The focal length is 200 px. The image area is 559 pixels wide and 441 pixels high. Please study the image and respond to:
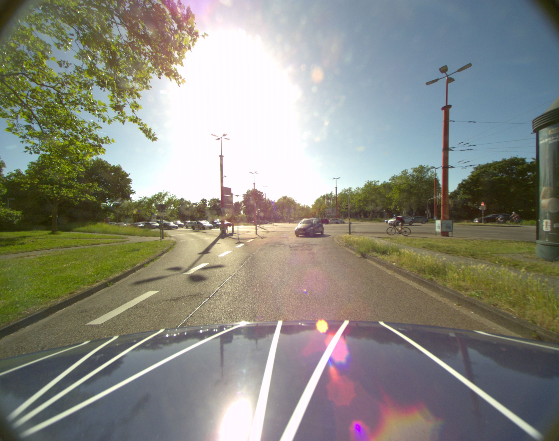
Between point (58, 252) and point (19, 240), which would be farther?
point (19, 240)

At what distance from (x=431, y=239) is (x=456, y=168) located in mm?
6429

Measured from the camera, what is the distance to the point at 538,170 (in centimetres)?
611

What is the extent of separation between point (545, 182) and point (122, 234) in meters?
30.9

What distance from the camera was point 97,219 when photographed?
1199 inches

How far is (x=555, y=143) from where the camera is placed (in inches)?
220

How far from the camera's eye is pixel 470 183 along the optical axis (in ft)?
151

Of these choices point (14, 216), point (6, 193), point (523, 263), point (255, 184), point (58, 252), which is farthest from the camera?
point (255, 184)

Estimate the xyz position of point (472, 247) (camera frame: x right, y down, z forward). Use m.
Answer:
(9.62, 1.23, 9.85)

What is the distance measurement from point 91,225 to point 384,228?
37.8 metres

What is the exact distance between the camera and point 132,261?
7996mm

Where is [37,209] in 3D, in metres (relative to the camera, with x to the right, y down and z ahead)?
(-34.22, -1.83, 27.59)

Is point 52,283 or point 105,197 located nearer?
point 52,283

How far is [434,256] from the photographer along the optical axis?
25.0 feet

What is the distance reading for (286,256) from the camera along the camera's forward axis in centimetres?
877

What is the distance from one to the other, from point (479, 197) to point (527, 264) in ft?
178

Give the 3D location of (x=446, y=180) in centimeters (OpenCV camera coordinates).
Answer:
(1280, -329, 1518)

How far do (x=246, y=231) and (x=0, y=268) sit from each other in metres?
21.5

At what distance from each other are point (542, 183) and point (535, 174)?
1.67ft

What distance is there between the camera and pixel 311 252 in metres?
9.75

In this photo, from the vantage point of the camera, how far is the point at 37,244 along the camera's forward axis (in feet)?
43.3

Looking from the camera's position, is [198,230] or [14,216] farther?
[198,230]

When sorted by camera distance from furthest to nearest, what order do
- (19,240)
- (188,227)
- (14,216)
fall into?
(188,227)
(14,216)
(19,240)
